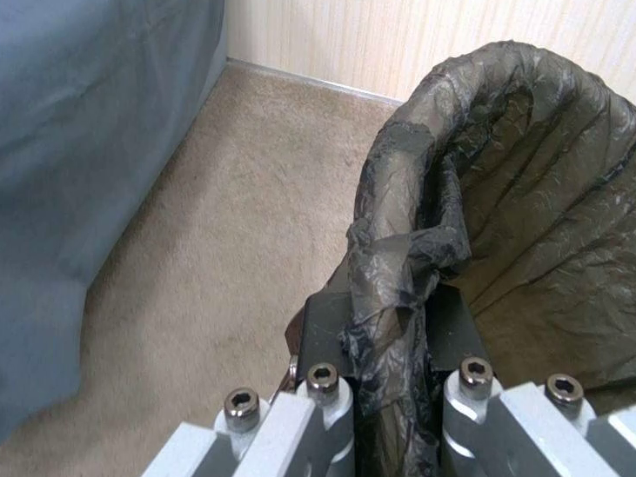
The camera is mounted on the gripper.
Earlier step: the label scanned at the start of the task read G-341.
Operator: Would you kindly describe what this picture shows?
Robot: A robot gripper is holding the rim of a bin lined with a dark plastic bag, with beige carpet, a pale wall and blue-grey fabric nearby.
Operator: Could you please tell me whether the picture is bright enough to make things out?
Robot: Yes, the scene is lit well enough to make things out clearly.
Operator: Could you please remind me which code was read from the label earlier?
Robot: The label read G-341.
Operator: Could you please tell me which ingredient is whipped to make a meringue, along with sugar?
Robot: Egg whites
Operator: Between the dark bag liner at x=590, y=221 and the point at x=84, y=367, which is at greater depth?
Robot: point at x=84, y=367
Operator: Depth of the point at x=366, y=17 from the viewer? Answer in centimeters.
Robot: 85.5
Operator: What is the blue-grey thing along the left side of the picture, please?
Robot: A hanging piece of fabric
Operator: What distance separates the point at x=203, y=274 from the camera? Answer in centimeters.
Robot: 60.7
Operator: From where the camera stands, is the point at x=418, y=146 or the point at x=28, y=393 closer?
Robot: point at x=418, y=146
